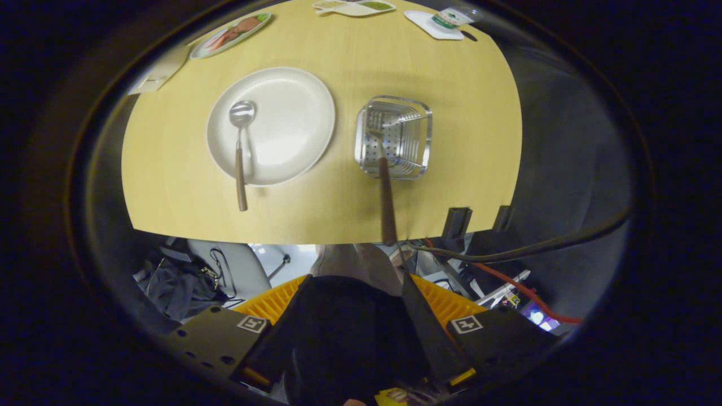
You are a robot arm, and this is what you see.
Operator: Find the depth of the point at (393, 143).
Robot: About 10.6 inches from the camera.
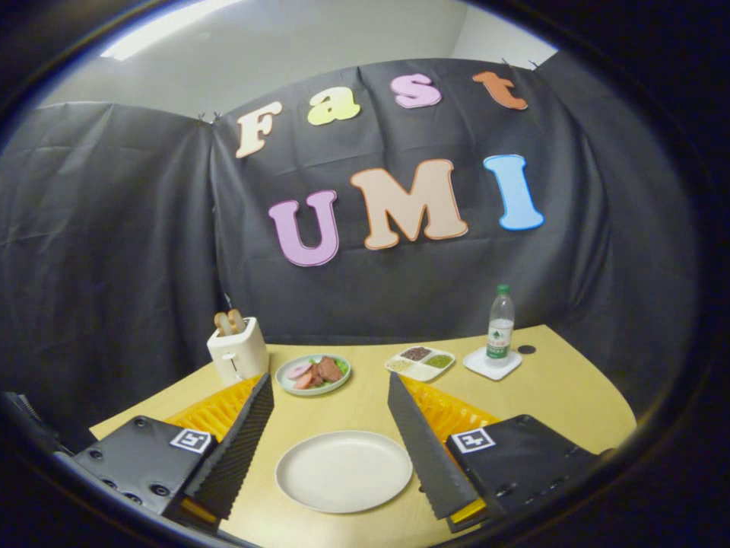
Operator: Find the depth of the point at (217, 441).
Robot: About 2.3 inches from the camera.
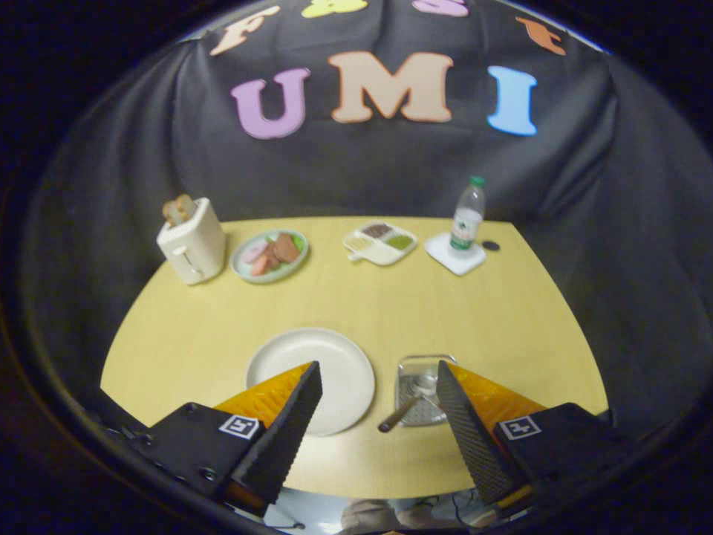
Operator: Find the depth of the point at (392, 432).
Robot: About 10.3 inches from the camera.
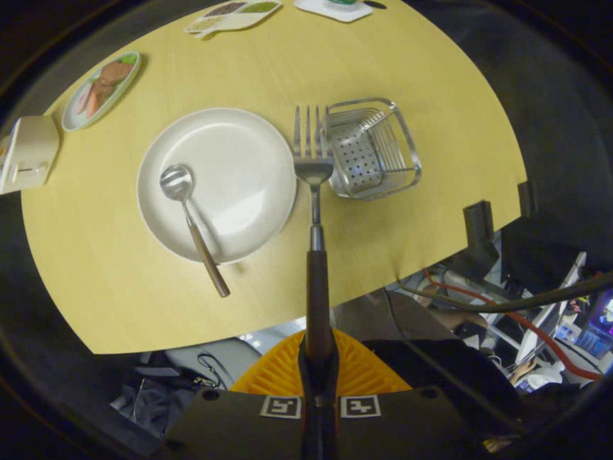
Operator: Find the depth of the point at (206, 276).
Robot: About 11.7 inches from the camera.
